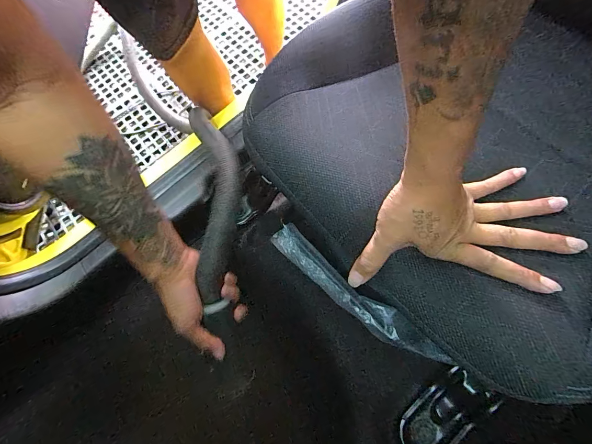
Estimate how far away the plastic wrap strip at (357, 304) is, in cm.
39.0
